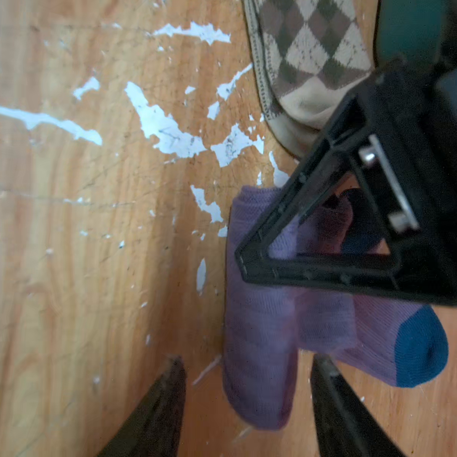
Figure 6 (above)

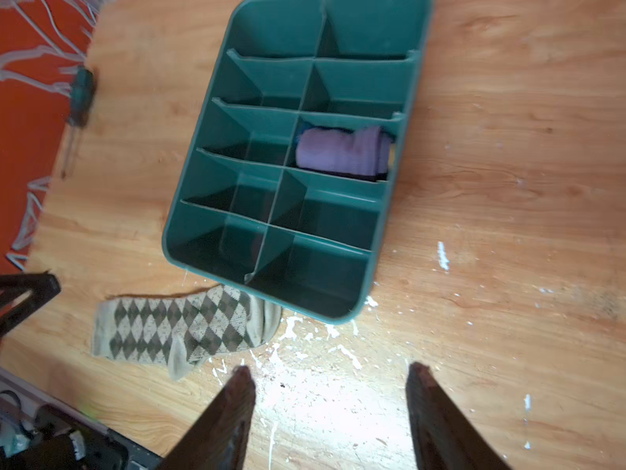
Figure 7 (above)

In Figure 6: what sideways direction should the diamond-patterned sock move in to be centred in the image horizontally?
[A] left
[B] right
[A] left
